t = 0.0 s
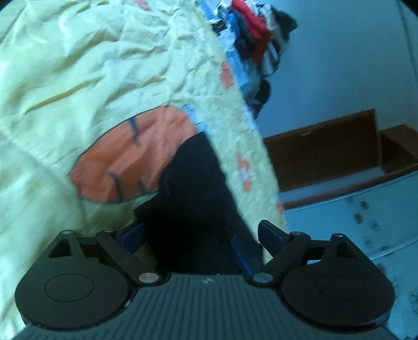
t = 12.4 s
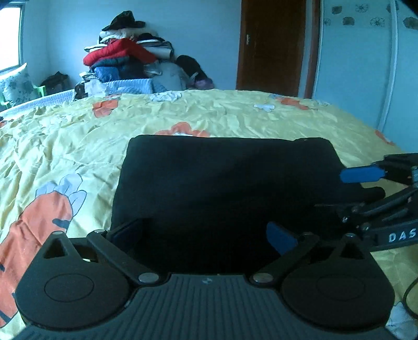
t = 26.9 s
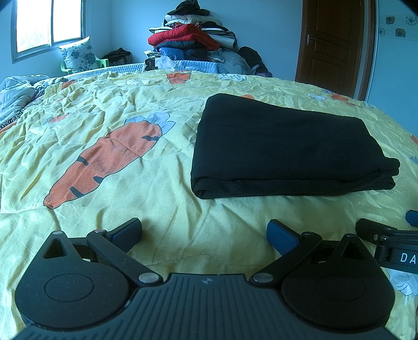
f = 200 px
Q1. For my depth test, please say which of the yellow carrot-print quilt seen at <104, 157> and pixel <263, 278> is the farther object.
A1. The yellow carrot-print quilt seen at <104, 157>

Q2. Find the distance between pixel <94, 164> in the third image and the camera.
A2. 20.6 centimetres

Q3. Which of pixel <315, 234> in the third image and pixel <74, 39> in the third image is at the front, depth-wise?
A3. Pixel <315, 234> in the third image

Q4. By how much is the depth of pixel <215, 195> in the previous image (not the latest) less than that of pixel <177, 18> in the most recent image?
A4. 138.4 centimetres

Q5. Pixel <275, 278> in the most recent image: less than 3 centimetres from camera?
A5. No

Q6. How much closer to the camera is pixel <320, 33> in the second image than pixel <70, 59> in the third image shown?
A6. 43.1 centimetres

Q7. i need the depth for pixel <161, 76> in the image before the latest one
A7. 166.4 centimetres

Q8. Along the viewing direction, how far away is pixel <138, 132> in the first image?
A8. 17.2 centimetres

